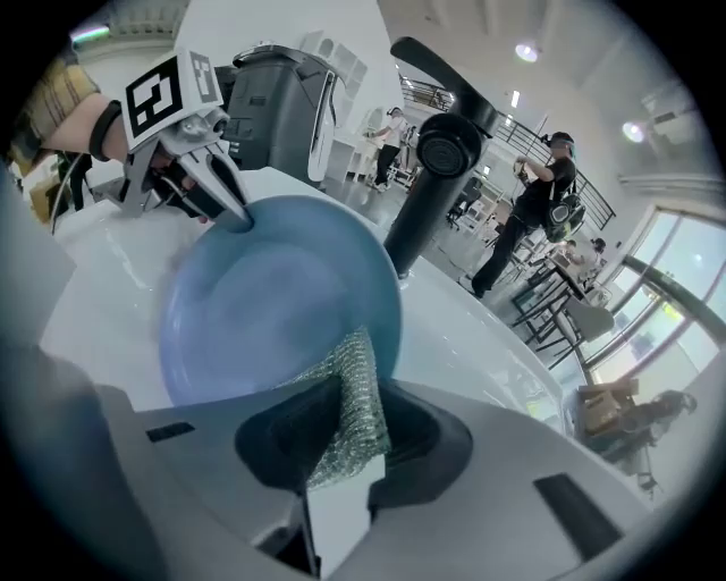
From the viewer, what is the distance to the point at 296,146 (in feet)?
2.74

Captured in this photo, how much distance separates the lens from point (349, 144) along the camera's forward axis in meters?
1.96

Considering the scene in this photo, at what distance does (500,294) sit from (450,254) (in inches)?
32.37

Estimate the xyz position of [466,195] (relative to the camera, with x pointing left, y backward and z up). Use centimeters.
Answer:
(-224.2, -294.2, 201.8)

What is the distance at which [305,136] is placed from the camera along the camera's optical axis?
2.713 feet

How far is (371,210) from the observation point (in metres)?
1.88

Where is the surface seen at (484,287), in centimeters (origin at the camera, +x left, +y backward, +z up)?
(-108.1, -127.8, 4.1)

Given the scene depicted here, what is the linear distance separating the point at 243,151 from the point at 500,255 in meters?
1.93

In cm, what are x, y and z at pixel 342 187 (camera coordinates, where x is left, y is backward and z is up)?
(24.8, -222.8, 150.6)

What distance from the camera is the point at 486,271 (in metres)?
1.24

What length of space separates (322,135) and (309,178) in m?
0.32

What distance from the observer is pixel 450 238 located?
2561mm

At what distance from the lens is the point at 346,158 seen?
2170 millimetres

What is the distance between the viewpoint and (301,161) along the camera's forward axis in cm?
94.1

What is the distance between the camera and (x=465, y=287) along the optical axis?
4.446 feet
